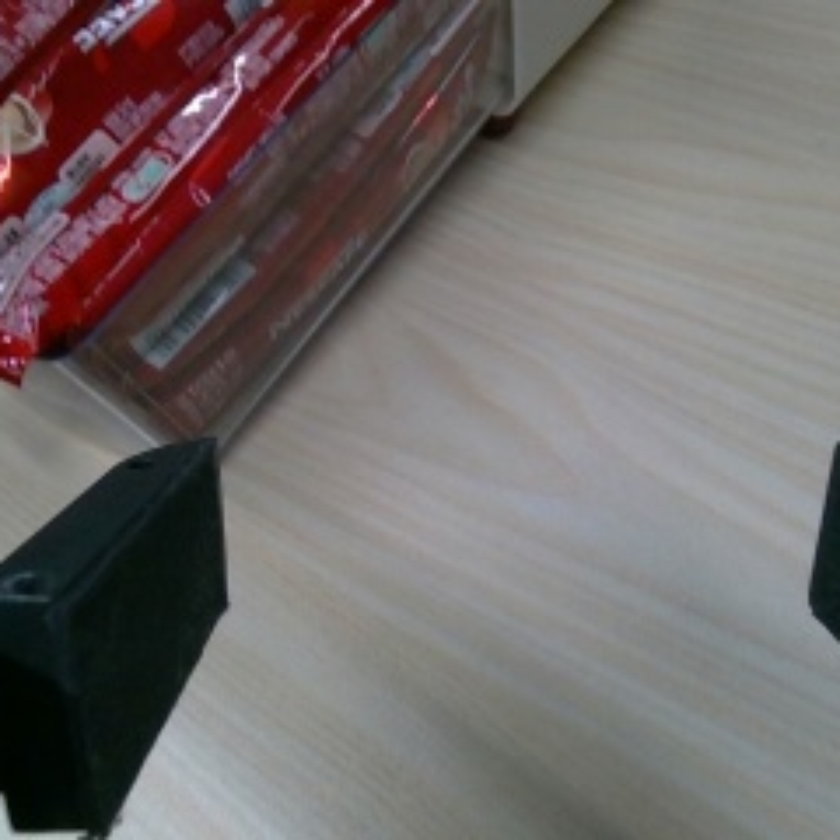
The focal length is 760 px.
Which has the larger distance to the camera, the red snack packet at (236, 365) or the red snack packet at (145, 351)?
the red snack packet at (236, 365)
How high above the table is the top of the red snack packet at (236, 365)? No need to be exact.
around 4 centimeters
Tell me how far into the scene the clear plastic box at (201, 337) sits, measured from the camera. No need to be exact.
around 17 centimeters
